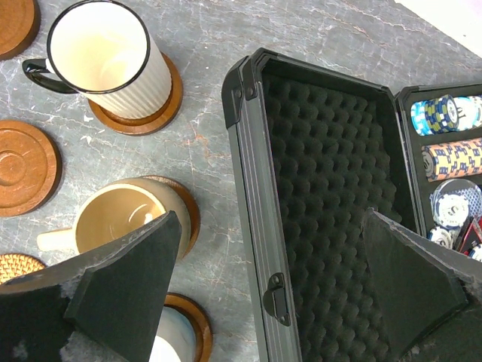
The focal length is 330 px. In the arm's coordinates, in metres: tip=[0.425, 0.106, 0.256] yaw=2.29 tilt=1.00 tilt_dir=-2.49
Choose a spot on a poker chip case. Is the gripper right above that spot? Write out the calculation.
Poker chip case: pixel (325, 142)
Where the gripper would land: (262, 218)
Gap right in the picture: about 0.063 m
Gap up in the picture: about 0.069 m
Picture right, in the arm's axes = (cos(yaw), sin(yaw)) = (cos(2.29), sin(2.29)) = (-0.659, 0.752)
Picture up, in the arm's axes = (-sin(yaw), cos(yaw)) = (-0.752, -0.659)
Move = gap right * picture right + gap up * picture up = 0.063 * (-0.659, 0.752) + 0.069 * (-0.752, -0.659) = (-0.093, 0.002) m
New position = tip + move = (0.425, 0.106) + (-0.093, 0.002) = (0.332, 0.108) m
Length of the move = sqrt((-0.093)^2 + 0.002^2) = 0.093 m
Lined up (within 0.02 m)? 0.093 >= 0.02, so no
